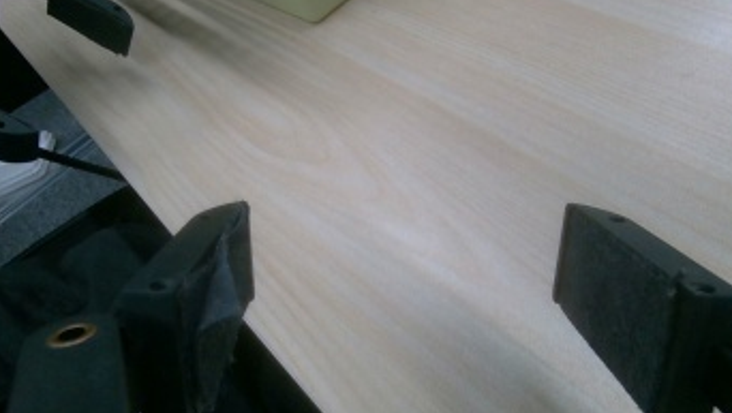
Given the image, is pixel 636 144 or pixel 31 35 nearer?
pixel 636 144

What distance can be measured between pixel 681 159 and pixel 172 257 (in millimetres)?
158

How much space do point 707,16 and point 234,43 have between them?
0.213m

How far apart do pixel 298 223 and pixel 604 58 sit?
13.6cm

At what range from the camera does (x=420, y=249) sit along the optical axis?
0.156m

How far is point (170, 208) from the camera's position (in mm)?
190

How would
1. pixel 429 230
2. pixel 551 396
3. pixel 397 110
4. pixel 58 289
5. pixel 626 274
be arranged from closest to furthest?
pixel 626 274, pixel 551 396, pixel 429 230, pixel 397 110, pixel 58 289

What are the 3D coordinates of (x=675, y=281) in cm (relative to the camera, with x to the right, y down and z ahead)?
(4.5, 1.1, 6.8)

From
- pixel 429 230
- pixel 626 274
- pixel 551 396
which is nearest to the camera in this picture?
pixel 626 274

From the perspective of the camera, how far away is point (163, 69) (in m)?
0.244

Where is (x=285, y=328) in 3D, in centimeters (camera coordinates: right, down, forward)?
(-2.6, 4.0, 15.1)

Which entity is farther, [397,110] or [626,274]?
[397,110]

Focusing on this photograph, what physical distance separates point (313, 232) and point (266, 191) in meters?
0.029

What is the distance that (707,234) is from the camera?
5.44 inches

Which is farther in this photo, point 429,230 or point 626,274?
point 429,230

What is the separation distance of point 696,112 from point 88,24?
268 mm

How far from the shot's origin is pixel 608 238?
0.083 m

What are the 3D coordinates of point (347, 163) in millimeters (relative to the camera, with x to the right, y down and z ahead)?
(-7, -17, 182)

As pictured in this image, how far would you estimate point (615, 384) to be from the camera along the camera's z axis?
123 mm

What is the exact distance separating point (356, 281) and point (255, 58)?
5.35 inches

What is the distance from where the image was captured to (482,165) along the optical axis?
0.168 m

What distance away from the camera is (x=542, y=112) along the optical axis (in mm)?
175

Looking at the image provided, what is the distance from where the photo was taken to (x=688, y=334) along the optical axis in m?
0.067
